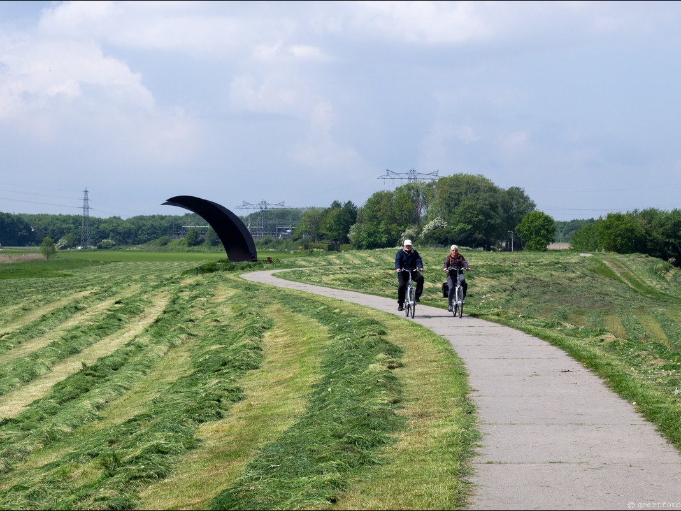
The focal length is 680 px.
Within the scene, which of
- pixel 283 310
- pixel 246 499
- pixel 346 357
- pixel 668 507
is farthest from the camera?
pixel 283 310

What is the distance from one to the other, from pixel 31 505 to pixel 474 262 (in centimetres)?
4852

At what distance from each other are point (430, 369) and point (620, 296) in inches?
1701

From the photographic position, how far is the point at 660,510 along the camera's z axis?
5.31m

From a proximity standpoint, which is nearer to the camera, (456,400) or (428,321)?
(456,400)

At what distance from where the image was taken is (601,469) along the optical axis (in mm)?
6269

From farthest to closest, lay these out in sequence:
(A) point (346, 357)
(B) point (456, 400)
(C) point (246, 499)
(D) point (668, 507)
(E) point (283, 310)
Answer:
(E) point (283, 310)
(A) point (346, 357)
(B) point (456, 400)
(C) point (246, 499)
(D) point (668, 507)

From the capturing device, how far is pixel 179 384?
14.7m

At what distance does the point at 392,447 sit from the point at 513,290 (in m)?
38.5

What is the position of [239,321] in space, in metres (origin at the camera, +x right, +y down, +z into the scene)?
(-3.22, 2.11, 21.86)

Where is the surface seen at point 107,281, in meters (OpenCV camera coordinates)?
(-15.44, 1.71, 45.45)

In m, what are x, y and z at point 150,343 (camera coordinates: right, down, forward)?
(-5.90, 2.75, 21.31)

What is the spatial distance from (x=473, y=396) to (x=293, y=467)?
313cm

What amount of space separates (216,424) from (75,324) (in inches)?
711

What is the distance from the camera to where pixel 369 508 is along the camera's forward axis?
18.8 feet

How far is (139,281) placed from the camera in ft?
141

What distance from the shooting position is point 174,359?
18821mm

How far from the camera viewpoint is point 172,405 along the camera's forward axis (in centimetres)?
1251

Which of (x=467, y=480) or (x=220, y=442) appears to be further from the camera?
(x=220, y=442)

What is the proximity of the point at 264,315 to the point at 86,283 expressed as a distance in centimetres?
2681

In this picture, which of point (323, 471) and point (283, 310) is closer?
point (323, 471)

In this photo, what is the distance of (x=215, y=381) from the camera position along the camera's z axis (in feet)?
44.3

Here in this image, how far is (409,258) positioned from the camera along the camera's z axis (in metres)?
18.0
